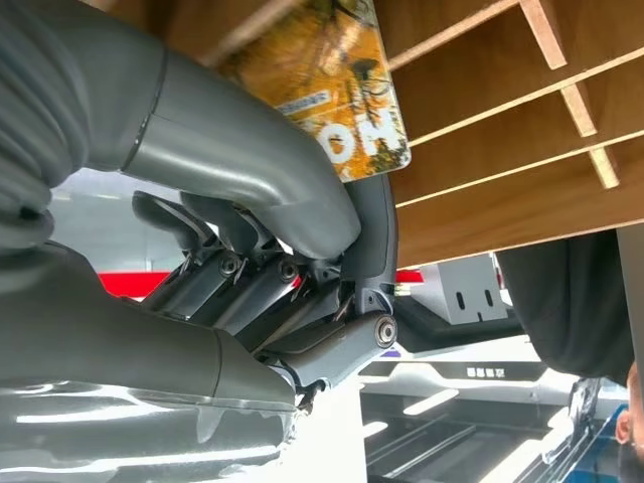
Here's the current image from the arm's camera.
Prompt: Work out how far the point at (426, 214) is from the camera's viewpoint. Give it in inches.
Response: The depth is 6.7 in.

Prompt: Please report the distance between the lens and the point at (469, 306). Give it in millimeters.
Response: Estimated at 1132 mm.

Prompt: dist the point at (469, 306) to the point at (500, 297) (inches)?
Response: Straight line: 4.5 in.

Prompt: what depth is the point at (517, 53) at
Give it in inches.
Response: I'd say 4.0 in.

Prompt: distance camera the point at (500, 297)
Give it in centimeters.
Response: Roughly 117.5 cm.

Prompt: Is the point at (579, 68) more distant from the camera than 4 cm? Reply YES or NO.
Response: YES

